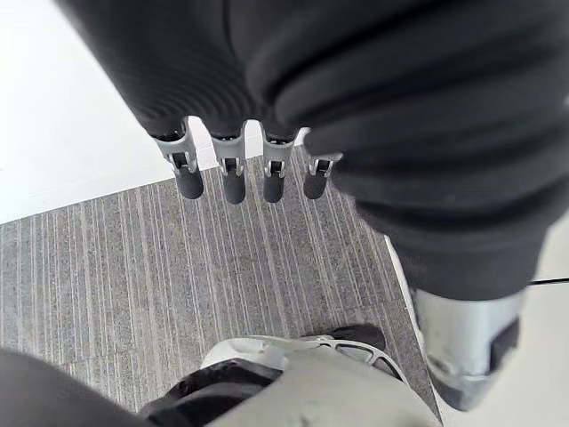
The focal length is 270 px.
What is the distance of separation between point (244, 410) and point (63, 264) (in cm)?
79.5

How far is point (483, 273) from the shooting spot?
6.4cm

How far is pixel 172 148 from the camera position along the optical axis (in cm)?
12.3

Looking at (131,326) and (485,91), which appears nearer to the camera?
(485,91)

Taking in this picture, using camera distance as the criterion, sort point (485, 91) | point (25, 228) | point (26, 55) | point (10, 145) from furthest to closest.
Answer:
1. point (25, 228)
2. point (10, 145)
3. point (26, 55)
4. point (485, 91)

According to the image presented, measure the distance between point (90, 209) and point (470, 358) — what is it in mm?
831

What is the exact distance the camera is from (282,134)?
0.408 ft

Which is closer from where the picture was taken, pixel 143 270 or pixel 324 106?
pixel 324 106

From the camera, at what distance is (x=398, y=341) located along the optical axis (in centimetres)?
55.2

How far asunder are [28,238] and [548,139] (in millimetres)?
962

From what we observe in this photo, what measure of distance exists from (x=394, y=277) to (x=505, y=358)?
1.743ft

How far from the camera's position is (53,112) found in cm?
46.6

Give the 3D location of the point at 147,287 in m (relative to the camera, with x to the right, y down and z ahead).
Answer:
(-0.338, 0.154, 0.627)

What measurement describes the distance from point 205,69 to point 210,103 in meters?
0.015

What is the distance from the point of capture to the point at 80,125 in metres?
0.510

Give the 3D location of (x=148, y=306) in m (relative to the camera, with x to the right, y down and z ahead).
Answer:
(-0.331, 0.194, 0.617)

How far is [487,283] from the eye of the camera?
65mm

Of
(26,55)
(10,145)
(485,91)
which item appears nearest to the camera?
(485,91)

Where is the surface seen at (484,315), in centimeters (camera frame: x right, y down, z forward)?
(5.1, 2.5, 7.2)

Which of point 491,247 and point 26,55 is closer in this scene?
point 491,247

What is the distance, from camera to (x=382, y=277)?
58.2 cm

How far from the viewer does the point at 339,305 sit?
0.575 m
